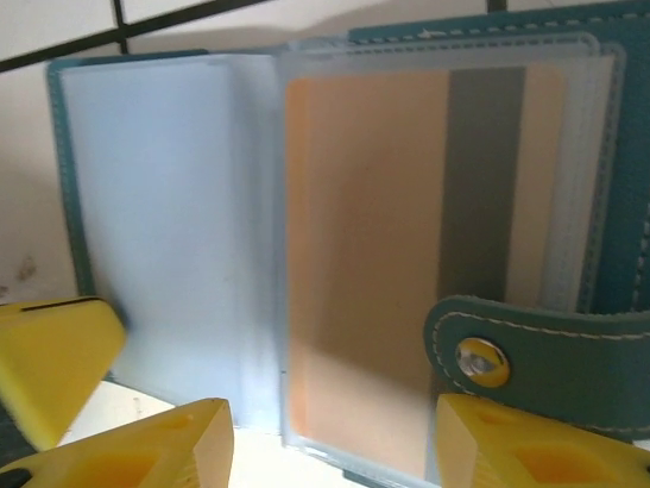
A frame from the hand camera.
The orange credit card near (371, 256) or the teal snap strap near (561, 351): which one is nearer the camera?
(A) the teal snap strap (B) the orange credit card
(A) the teal snap strap
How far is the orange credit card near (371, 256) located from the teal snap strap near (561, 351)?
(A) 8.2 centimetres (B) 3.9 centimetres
(B) 3.9 centimetres
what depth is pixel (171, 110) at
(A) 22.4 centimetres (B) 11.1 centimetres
(B) 11.1 centimetres
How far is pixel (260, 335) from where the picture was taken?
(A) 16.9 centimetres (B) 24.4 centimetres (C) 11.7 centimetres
(C) 11.7 centimetres
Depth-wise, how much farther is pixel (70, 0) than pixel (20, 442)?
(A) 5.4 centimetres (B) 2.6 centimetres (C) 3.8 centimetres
(B) 2.6 centimetres
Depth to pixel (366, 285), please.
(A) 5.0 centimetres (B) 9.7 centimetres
(B) 9.7 centimetres
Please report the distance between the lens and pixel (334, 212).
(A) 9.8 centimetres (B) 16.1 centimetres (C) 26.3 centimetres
(A) 9.8 centimetres
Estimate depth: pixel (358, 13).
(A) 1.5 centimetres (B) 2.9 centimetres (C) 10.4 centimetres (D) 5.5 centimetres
(C) 10.4 centimetres
